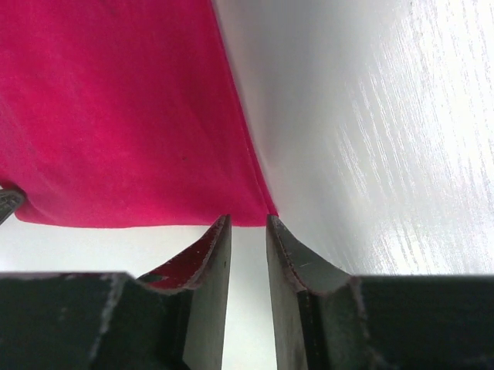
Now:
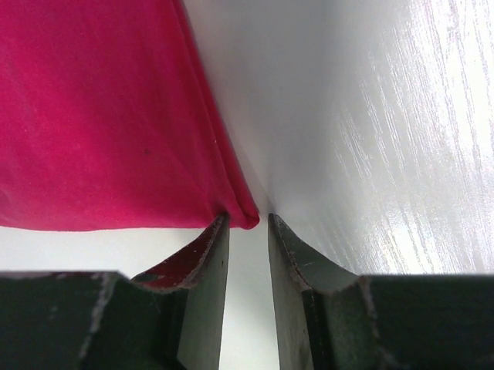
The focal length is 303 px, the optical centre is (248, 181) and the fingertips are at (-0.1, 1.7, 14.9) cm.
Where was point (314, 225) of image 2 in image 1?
[318, 227]
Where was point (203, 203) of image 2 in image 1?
[229, 203]
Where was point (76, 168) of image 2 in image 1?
[121, 172]
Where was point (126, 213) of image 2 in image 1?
[162, 212]
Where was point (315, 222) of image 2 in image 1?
[319, 224]
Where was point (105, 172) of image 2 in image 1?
[146, 175]
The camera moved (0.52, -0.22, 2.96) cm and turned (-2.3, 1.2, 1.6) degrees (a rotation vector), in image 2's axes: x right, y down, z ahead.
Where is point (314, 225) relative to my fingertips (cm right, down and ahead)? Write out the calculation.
Same point in image 1: (318, 227)
Lens distortion: small, but the shift is too small to rely on once the turn is undone
Depth by eye ≈ 15.5 cm
Right of the camera = (x - centre x) · depth / focal length = (314 - 248) · 15.5 / 303 = 3.4 cm
Down from the camera = (y - centre y) · depth / focal length = (225 - 181) · 15.5 / 303 = 2.3 cm
Offset = (right, down, depth) - fingertips = (3.4, 2.3, 15.5) - (-0.1, 1.7, 14.9) = (3.5, 0.6, 0.6) cm
If I closed now, would that point be between the fingertips? maybe
